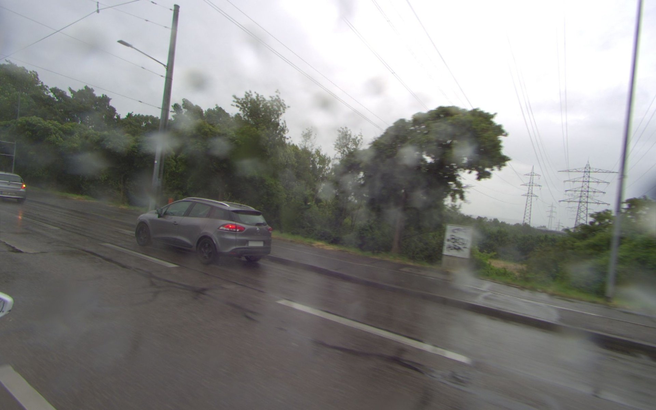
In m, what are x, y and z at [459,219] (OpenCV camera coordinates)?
(5.49, 0.20, 14.26)

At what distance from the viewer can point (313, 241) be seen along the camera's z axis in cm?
1331

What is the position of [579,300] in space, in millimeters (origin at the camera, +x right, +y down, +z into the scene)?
(6281, 2087, 8451)

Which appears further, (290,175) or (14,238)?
(290,175)

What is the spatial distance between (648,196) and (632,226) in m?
2.81

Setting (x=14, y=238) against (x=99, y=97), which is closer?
(x=14, y=238)

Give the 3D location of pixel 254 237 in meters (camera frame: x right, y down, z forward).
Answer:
(-1.69, 0.49, 7.52)

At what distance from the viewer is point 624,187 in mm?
8478

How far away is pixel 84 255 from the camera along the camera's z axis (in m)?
6.91

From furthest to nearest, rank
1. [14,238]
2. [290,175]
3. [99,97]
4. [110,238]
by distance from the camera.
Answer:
1. [99,97]
2. [290,175]
3. [110,238]
4. [14,238]

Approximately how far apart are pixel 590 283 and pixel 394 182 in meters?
7.64

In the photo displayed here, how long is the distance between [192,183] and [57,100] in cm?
3586

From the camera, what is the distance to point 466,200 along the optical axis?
12.2m

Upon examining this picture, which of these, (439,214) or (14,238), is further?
(439,214)

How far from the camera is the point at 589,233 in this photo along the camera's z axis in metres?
14.7

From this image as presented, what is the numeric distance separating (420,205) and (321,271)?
440 centimetres

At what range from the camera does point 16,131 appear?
959 inches

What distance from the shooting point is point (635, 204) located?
14.7 metres

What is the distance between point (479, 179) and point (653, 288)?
588 centimetres

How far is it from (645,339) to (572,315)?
121 cm

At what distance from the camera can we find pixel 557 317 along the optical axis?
6.63 metres

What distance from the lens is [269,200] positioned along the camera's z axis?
17.3 metres

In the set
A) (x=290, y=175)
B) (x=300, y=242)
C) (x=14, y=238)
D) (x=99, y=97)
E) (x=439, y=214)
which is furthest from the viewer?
(x=99, y=97)
